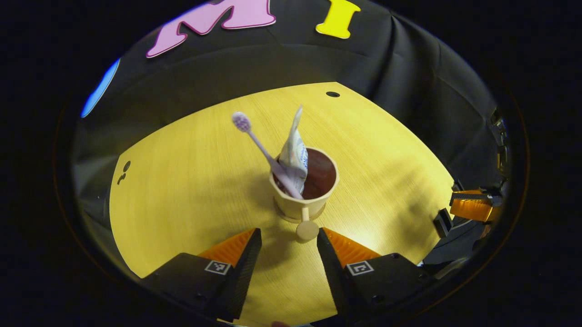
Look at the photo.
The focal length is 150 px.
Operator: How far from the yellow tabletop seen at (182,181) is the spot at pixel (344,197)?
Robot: About 33.3 centimetres.
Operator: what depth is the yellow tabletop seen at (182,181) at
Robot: About 25.1 centimetres.
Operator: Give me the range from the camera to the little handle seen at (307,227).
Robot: About 12.8 centimetres.
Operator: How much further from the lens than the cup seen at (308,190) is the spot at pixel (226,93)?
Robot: About 15.9 centimetres.
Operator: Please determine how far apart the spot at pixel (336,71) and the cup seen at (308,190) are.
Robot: About 57.2 centimetres.
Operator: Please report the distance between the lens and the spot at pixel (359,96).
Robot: About 47.0 centimetres.
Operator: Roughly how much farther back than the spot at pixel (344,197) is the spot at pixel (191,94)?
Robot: About 7.7 centimetres.
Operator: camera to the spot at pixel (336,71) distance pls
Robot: About 46.4 centimetres.
